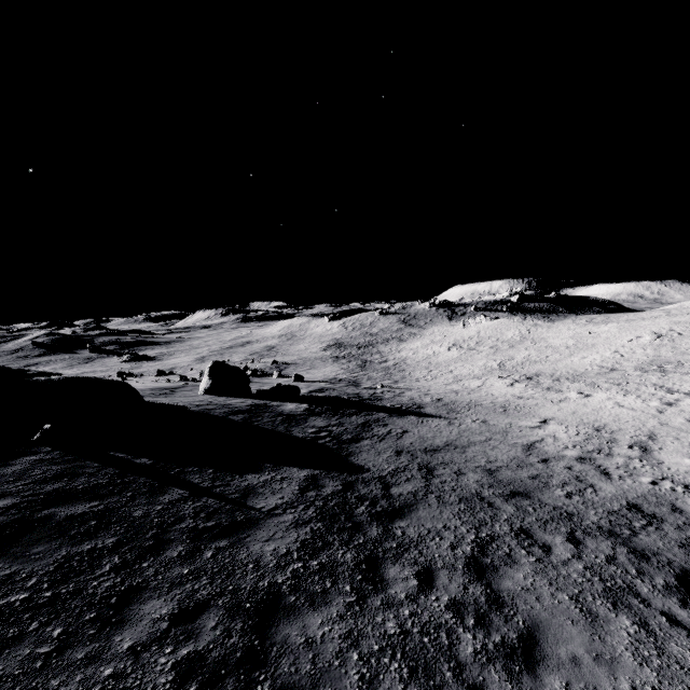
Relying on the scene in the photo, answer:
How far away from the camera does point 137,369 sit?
79.1 m

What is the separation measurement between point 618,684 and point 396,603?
10.2ft

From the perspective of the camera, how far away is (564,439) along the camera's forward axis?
15977mm

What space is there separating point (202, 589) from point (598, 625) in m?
6.58

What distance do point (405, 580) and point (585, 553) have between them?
4369 millimetres

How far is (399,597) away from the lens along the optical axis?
602 cm

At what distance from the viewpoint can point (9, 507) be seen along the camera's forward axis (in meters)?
7.29

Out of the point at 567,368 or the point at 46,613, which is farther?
the point at 567,368

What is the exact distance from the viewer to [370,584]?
6.27m

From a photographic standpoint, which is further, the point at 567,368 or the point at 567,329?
the point at 567,329

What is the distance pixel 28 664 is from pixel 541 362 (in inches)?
1842

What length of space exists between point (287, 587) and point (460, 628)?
291 centimetres

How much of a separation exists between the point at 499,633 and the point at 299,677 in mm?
3211

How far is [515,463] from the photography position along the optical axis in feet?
43.5

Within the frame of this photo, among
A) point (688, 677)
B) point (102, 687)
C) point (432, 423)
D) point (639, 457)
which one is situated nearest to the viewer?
point (102, 687)

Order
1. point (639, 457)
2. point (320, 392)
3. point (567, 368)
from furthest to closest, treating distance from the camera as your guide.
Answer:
point (567, 368) > point (320, 392) > point (639, 457)

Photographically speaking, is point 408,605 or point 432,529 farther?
point 432,529

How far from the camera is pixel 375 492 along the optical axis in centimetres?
1020

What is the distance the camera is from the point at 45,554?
6.05 m

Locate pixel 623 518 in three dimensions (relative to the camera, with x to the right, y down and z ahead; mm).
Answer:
(7523, 4671, 9312)

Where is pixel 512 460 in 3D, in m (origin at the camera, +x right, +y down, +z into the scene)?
(6.54, 4.52, 13.47)

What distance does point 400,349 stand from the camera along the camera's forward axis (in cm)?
7612

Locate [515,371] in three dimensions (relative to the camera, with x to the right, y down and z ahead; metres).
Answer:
(20.01, 3.09, 40.41)
